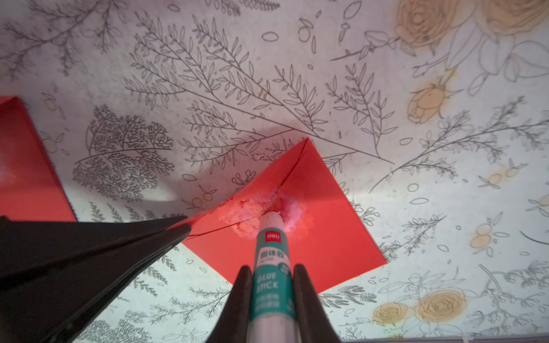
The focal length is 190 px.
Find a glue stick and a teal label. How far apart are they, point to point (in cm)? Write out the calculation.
Glue stick: at (273, 318), depth ≈ 6.3 cm
Teal label: at (273, 293), depth ≈ 6.9 cm
Difference in the image plane ≈ 0.4 cm
Depth difference = 6.9 - 6.3 = 0.6 cm
Distance = √(difference in the image plane² + depth difference²) = √(0.4² + 0.6²) = 0.7 cm
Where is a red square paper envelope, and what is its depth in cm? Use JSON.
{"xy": [330, 242], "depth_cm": 14.6}
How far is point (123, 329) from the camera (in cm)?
18.4
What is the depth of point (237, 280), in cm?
7.2
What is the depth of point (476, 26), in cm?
9.1
